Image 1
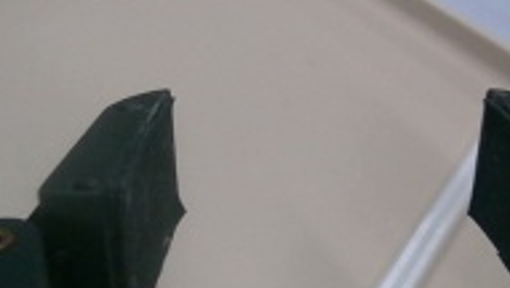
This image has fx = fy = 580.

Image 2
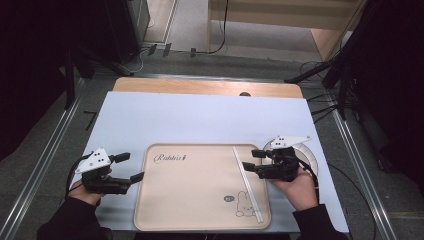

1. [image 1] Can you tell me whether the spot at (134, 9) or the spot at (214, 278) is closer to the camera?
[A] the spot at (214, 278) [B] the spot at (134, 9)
A
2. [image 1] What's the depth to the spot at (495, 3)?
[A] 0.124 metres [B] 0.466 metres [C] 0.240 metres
C
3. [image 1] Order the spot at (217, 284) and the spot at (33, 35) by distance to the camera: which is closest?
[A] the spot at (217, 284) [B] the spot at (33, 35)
A
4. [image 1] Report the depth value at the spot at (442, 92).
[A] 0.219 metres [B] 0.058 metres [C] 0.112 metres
A
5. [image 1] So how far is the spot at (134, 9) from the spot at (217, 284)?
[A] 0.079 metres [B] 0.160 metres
B
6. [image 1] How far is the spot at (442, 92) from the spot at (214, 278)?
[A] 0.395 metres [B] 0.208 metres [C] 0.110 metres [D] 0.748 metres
C
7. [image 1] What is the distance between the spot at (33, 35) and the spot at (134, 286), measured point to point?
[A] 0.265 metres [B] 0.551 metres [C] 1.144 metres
A
